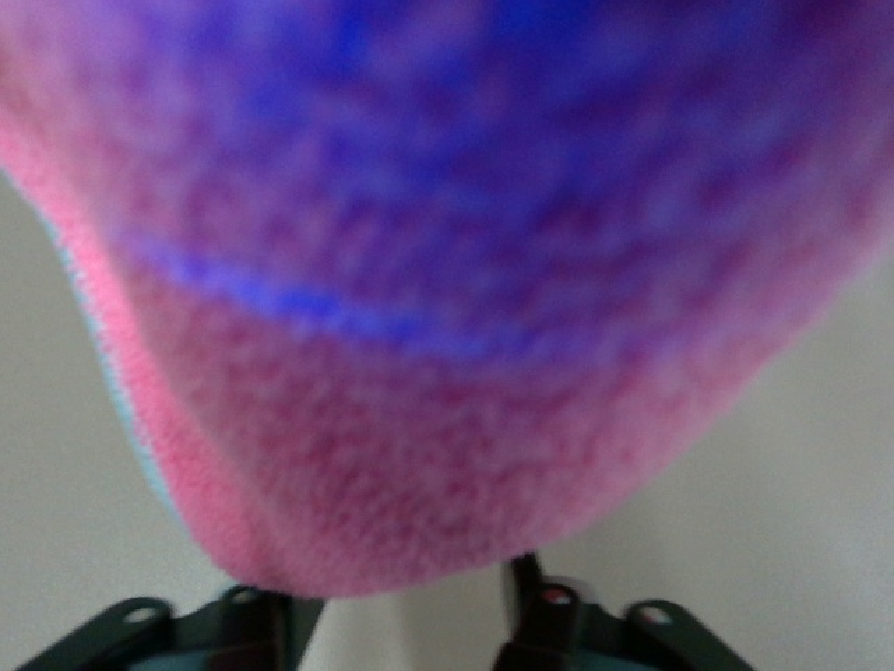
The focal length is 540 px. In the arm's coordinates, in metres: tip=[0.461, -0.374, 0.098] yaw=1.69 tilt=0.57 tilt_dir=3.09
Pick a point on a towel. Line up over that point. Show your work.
Towel: pixel (426, 269)
Spot straight below the gripper: (417, 546)
Error right in the picture ≈ -0.003 m
Error up in the picture ≈ 0.043 m
Picture right, in the arm's axes = (cos(yaw), sin(yaw)) = (cos(1.69), sin(1.69)) = (-0.119, 0.993)
Picture up, in the arm's axes = (-sin(yaw), cos(yaw)) = (-0.993, -0.119)
Move = error right * picture right + error up * picture up = -0.003 * (-0.119, 0.993) + 0.043 * (-0.993, -0.119) = (-0.042, -0.008) m
New position = tip + move = (0.461, -0.374) + (-0.042, -0.008) = (0.419, -0.382) m
Length of the move = sqrt((-0.042)^2 + (-0.008)^2) = 0.043 m
Already lined up (within 0.02 m)? 0.043 >= 0.02, so no
